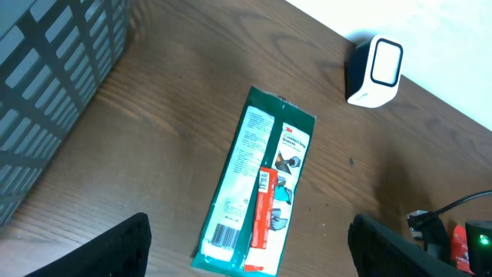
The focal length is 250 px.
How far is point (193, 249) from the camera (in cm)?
35.8
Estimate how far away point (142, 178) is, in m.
0.35
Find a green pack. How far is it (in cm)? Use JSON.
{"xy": [275, 127], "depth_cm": 43.5}
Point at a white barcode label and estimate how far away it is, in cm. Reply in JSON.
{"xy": [226, 234], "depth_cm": 36.7}
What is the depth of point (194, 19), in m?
0.43
